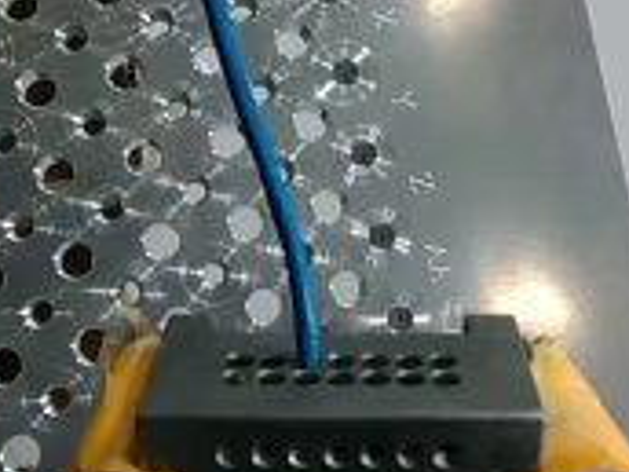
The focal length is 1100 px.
From where the picture was taken, pixel (9, 75) is about 25 centimetres away.
The estimated depth of pixel (411, 78) from the camera is 26 centimetres.
The range from the camera to pixel (327, 203) is 26 centimetres.
From the viewpoint of this photo, pixel (276, 60) is 26 centimetres away.
